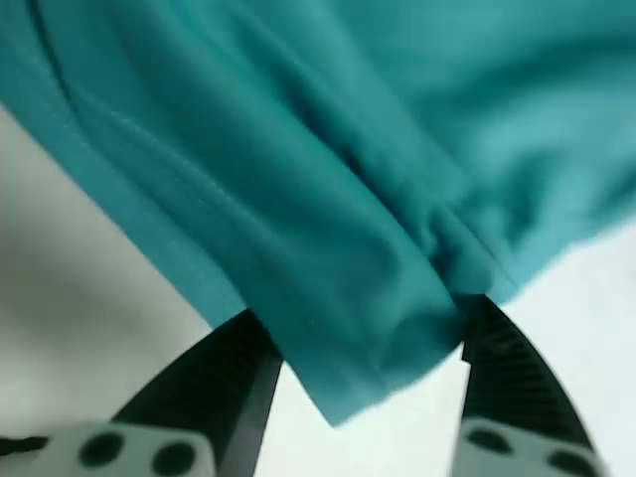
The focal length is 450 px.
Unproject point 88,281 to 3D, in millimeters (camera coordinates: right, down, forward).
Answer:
(-72, 13, 136)

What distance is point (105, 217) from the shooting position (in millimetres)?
129

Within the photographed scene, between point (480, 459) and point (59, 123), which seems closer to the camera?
point (480, 459)

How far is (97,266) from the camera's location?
134 mm

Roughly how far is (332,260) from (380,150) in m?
0.033

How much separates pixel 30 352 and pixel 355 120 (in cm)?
12.5

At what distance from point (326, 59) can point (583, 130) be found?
71 millimetres

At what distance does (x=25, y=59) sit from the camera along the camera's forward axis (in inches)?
4.45

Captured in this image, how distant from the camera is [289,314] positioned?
0.126 m

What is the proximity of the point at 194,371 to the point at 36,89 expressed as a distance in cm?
8.4

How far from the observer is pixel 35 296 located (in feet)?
0.450

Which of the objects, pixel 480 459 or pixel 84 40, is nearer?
pixel 480 459

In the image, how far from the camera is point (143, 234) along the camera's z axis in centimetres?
12.8

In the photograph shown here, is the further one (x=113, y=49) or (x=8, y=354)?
(x=8, y=354)

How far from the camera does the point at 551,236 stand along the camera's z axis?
12.7cm

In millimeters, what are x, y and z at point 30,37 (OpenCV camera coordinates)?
(-75, -51, 112)

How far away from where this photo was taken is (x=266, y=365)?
106mm

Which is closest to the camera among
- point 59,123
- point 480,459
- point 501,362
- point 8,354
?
point 480,459

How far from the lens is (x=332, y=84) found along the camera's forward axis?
0.117 m

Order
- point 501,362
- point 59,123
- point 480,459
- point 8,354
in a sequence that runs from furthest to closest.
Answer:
point 8,354 → point 59,123 → point 501,362 → point 480,459

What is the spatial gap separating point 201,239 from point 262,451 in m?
0.083

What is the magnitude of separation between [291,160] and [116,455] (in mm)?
76

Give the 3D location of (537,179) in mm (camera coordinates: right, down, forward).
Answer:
(57, -16, 123)
